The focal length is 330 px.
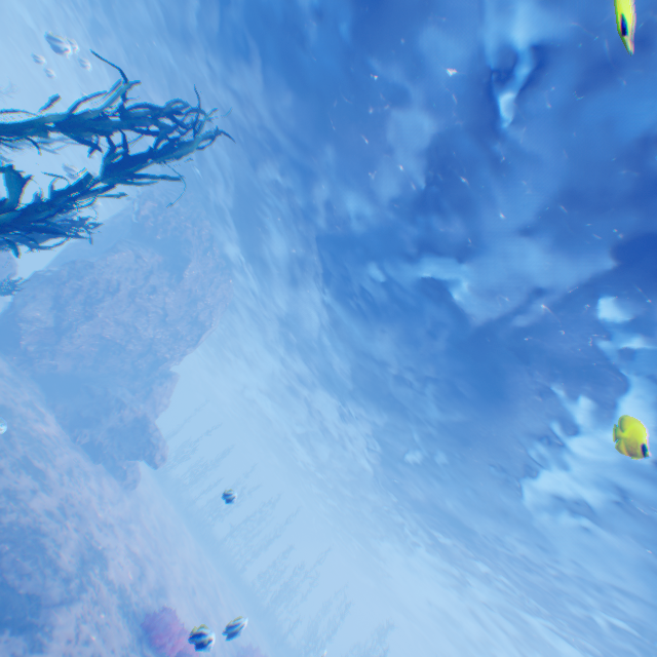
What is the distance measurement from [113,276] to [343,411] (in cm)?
1635

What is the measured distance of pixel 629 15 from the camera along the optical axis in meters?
2.05

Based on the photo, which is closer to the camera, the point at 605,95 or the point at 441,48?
the point at 605,95

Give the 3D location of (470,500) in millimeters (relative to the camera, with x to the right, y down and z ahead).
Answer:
(7601, 9193, 17562)

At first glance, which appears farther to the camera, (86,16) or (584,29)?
(86,16)

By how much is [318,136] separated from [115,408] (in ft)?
55.2

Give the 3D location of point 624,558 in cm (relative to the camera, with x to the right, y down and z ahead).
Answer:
(1088, 846, 1206)

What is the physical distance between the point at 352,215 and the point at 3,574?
1329 cm

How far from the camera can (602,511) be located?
38.1 ft

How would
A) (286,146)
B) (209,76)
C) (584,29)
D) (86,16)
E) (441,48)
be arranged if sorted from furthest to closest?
(86,16) > (209,76) > (286,146) > (441,48) > (584,29)

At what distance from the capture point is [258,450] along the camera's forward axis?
211 ft

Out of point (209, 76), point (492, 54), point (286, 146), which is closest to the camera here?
point (492, 54)

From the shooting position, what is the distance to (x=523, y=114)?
720cm

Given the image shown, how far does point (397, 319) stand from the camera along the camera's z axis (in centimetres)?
1385

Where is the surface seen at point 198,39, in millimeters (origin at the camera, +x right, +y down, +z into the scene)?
(-5241, -11663, 13258)

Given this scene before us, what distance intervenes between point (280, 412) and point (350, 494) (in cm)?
1112

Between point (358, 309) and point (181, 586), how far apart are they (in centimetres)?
1548

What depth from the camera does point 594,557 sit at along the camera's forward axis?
13148mm

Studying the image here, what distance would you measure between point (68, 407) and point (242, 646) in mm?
15579

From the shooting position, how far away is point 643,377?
833 cm

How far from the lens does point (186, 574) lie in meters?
17.7

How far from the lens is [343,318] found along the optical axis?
55.2ft

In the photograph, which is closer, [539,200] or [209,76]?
[539,200]
